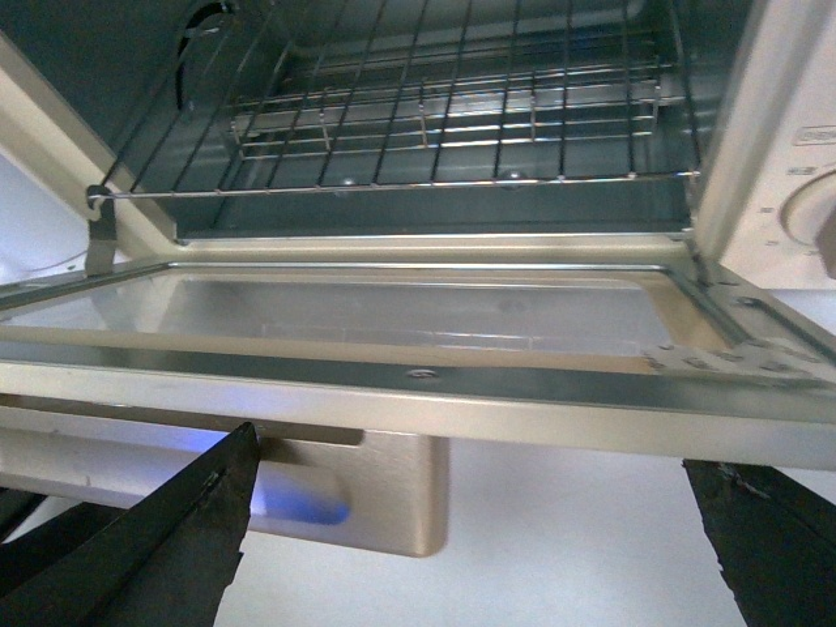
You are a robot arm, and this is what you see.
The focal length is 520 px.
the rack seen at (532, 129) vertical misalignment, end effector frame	1.8 cm up
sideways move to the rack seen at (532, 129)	5.3 cm to the right
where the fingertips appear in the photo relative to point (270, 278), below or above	below
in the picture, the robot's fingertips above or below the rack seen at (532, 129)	below
